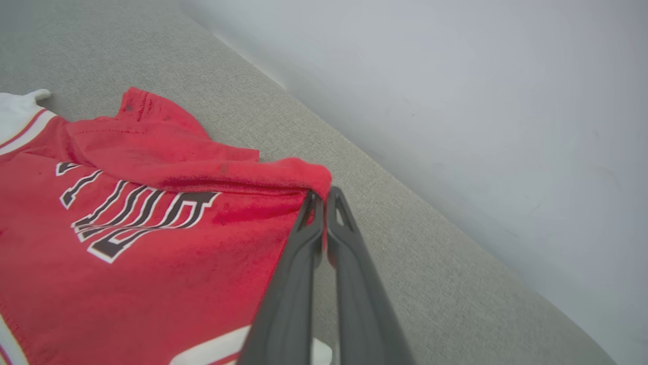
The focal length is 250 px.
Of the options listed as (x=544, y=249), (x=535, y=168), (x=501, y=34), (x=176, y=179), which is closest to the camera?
(x=176, y=179)

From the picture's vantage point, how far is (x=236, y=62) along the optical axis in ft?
1.12

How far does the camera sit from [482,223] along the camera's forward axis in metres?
0.46

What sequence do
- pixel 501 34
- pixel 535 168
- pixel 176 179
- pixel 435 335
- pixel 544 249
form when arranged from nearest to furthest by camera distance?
pixel 176 179 → pixel 435 335 → pixel 501 34 → pixel 535 168 → pixel 544 249

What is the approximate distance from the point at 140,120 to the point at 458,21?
1.196 ft

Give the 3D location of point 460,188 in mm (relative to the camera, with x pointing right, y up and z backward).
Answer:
(250, -16, -440)

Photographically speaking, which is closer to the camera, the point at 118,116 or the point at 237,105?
the point at 118,116

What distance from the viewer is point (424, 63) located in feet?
1.10

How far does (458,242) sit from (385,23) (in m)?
0.30

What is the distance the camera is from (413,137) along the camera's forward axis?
430 mm

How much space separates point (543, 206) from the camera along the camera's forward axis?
366 millimetres

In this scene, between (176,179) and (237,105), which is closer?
(176,179)

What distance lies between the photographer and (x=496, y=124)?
1.089 feet

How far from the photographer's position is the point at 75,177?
18.5cm

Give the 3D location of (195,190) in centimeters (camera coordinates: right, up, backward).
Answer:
(-9.4, -0.8, -18.0)

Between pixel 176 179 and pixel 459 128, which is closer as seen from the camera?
pixel 176 179

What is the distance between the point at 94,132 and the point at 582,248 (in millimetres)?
653

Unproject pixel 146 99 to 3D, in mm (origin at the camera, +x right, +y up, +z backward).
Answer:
(-180, 82, -247)

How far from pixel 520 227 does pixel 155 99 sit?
0.57 m

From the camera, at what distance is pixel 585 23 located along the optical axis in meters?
0.22

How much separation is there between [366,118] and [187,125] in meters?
0.32

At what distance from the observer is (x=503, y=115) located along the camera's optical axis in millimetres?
319

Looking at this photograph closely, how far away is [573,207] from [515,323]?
0.22m
